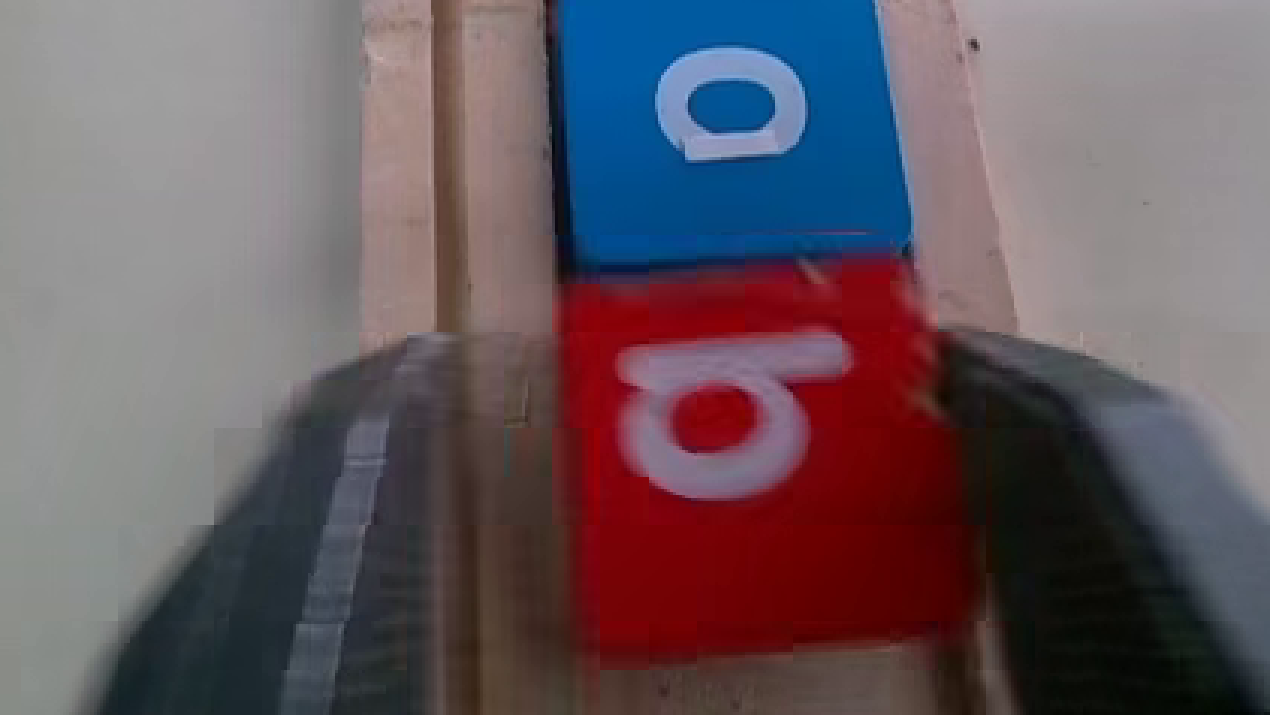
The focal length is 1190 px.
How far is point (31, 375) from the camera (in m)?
0.111
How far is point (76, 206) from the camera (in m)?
0.117
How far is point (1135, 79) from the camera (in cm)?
11.9
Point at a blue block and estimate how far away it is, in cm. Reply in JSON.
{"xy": [725, 88], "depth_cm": 11.0}
